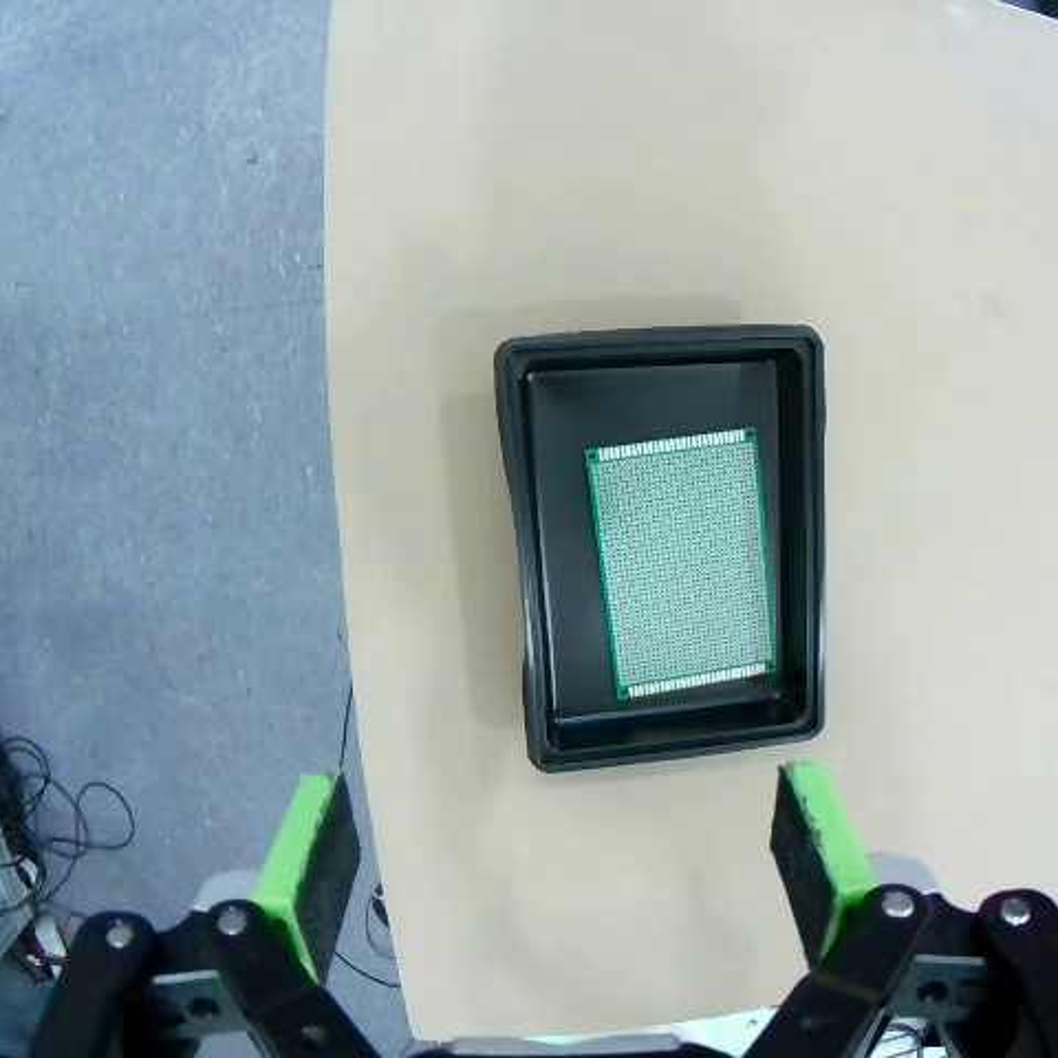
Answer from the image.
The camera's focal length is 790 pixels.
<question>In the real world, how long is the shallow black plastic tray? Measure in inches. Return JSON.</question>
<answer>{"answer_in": 7.4}</answer>
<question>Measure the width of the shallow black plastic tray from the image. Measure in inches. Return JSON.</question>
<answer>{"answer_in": 5.2}</answer>
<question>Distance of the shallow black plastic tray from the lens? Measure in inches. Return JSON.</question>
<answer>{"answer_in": 13.5}</answer>
